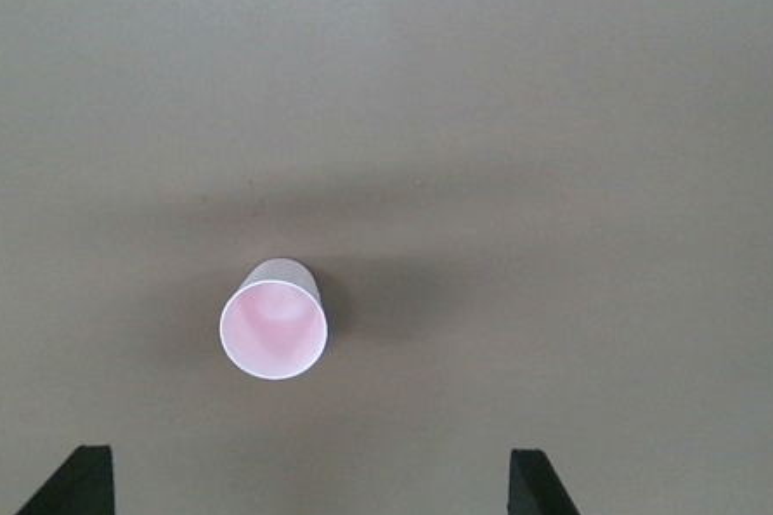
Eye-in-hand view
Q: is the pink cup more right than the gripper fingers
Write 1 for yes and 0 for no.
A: 0
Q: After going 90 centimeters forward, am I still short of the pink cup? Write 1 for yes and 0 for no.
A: 0
